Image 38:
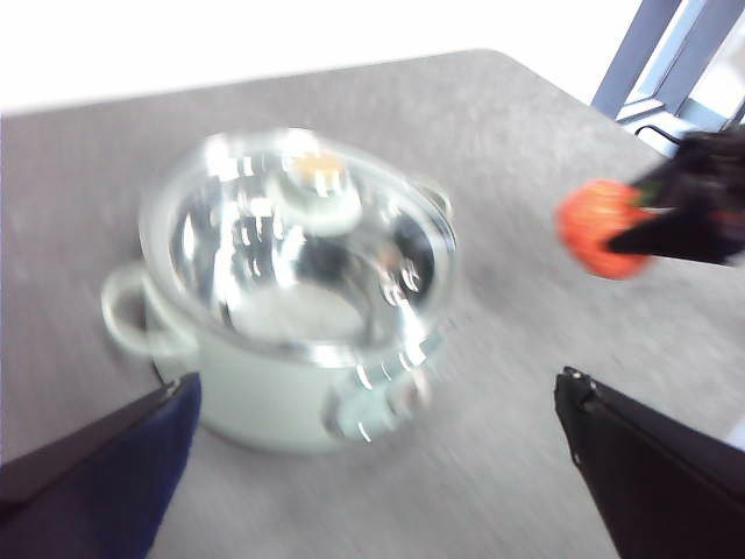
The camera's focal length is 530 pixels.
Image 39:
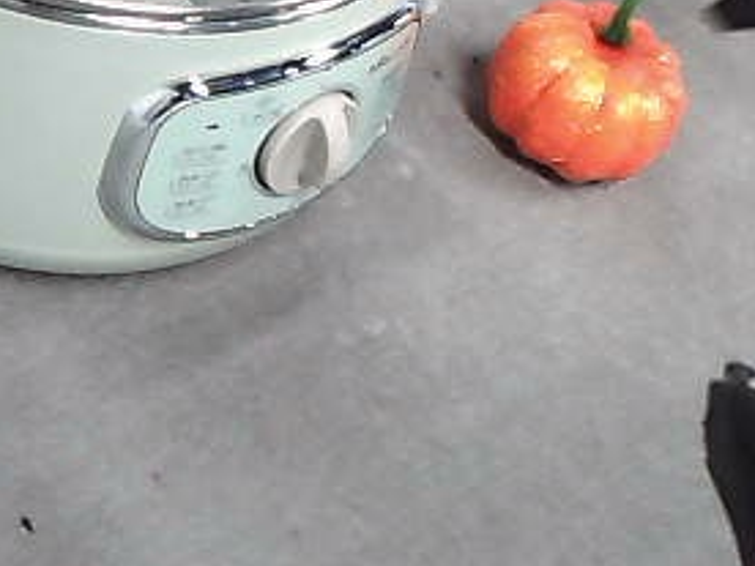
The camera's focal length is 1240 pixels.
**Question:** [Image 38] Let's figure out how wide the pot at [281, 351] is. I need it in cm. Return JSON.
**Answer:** {"estimate_cm": 22.6}

